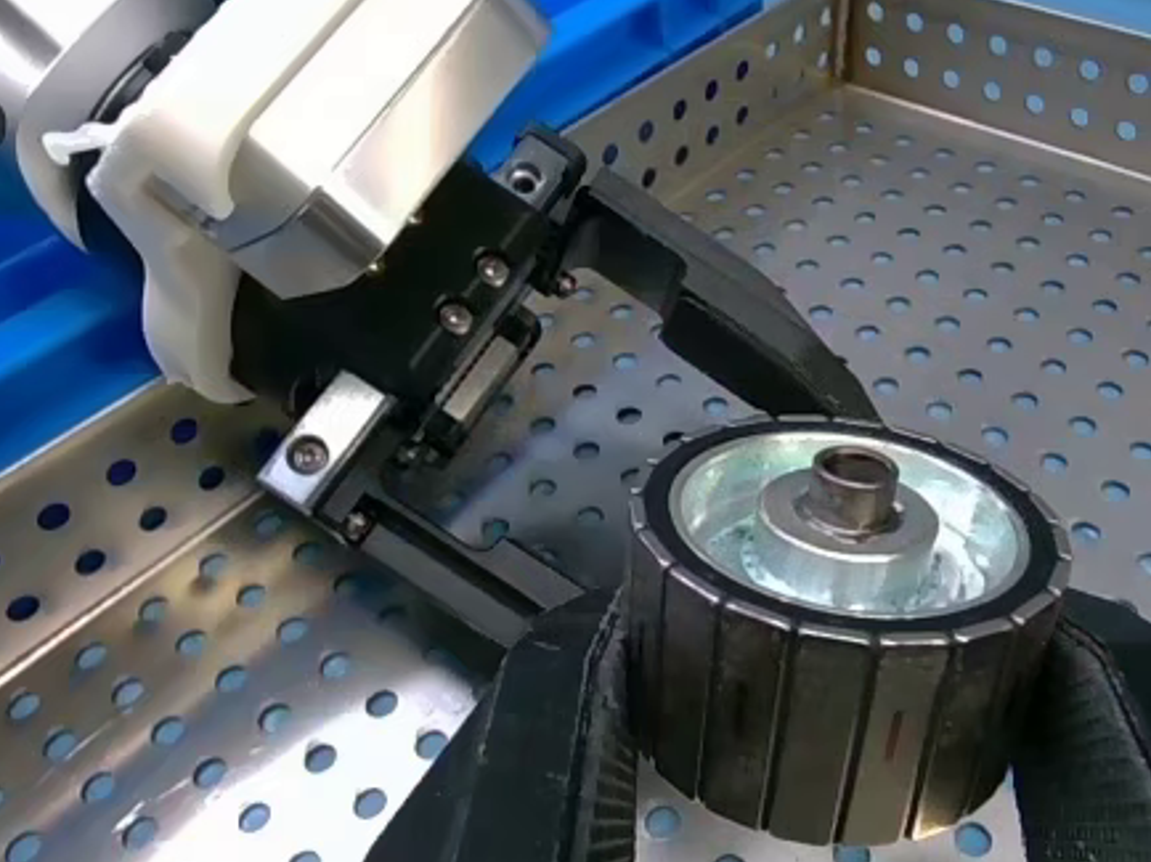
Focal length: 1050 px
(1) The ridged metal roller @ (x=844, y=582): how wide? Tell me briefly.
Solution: Measured across, the ridged metal roller @ (x=844, y=582) comes to 3.3cm.
